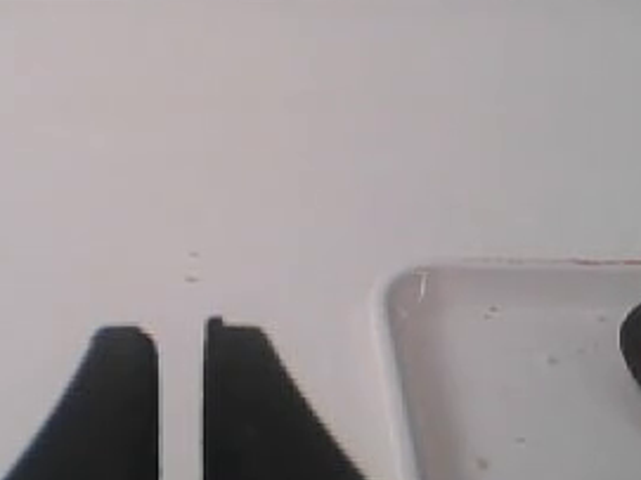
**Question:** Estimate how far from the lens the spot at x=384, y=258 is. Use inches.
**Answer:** about 18.0 inches

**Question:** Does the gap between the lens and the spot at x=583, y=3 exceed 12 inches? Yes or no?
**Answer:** yes

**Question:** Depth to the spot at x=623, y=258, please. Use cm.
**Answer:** about 46.7 centimeters

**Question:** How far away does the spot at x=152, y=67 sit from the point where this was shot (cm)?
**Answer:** about 56.6 centimeters

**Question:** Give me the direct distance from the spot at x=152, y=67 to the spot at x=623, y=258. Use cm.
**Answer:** about 23.6 centimeters

